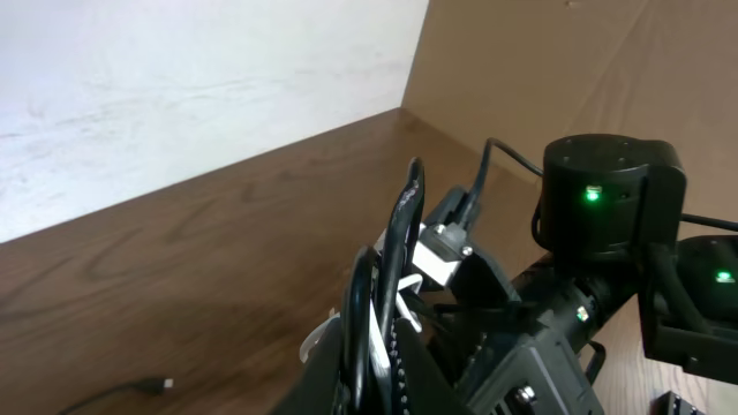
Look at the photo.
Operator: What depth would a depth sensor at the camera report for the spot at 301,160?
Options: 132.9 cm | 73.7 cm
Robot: 73.7 cm
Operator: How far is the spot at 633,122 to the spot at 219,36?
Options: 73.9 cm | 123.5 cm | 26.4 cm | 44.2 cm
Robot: 73.9 cm
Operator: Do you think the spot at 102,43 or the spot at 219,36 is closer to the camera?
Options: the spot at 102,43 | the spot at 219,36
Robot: the spot at 102,43
